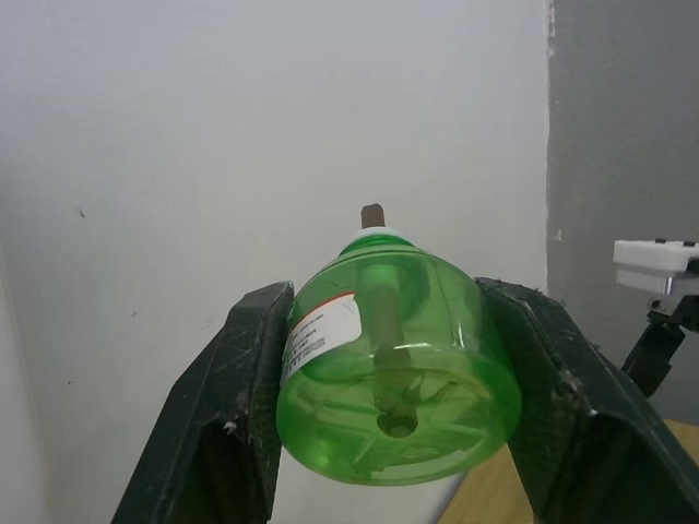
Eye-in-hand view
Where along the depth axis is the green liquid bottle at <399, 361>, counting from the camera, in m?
Around 0.066 m
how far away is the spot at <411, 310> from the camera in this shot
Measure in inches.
Around 2.8 in
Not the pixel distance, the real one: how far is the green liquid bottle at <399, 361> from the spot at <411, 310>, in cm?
Around 1.0 cm
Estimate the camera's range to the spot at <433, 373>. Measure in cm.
Around 6.7 cm
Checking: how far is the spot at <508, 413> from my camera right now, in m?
Around 0.072 m
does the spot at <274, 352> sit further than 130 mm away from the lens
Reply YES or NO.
NO
